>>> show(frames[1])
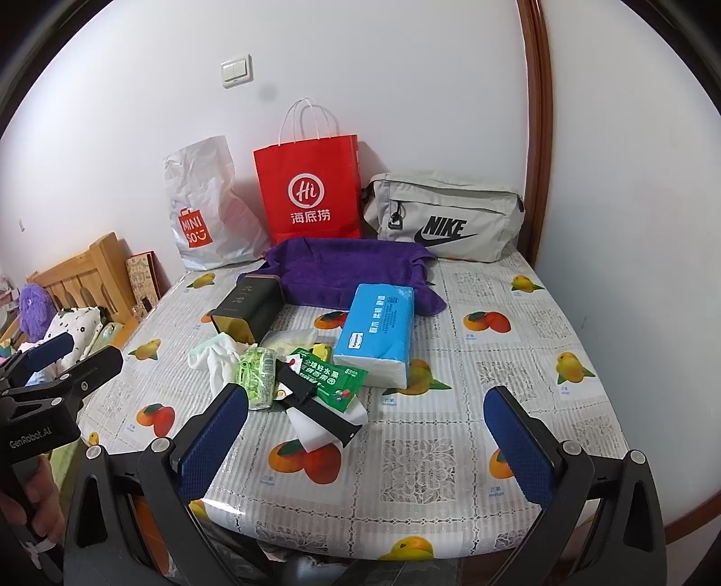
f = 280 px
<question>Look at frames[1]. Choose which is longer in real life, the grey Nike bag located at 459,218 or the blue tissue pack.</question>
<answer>grey Nike bag</answer>
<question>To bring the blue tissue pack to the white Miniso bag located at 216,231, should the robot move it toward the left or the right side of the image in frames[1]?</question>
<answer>left</answer>
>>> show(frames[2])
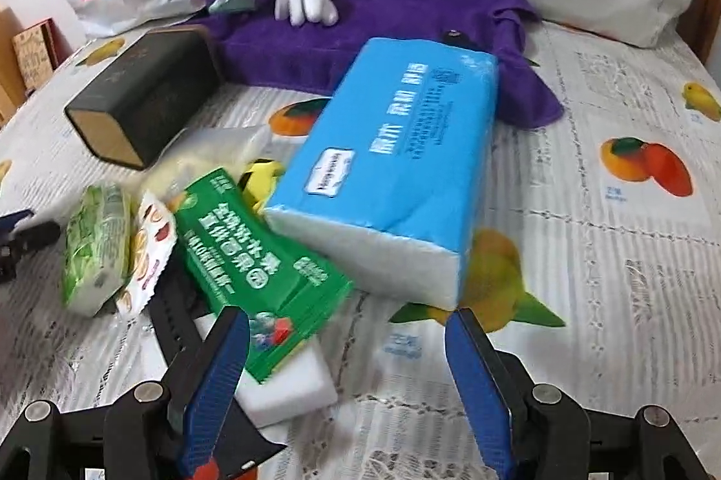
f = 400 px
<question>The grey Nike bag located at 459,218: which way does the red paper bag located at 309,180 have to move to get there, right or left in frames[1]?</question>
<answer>right</answer>
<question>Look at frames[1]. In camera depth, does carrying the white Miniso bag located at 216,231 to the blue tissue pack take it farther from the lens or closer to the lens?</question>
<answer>closer</answer>
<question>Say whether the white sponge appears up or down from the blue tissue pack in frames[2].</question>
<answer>down</answer>
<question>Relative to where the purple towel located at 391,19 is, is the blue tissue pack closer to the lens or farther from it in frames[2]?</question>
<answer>closer</answer>
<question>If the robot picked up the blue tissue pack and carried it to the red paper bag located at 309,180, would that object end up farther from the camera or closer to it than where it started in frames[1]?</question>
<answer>farther</answer>
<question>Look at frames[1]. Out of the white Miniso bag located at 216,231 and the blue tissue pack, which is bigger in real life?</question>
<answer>white Miniso bag</answer>
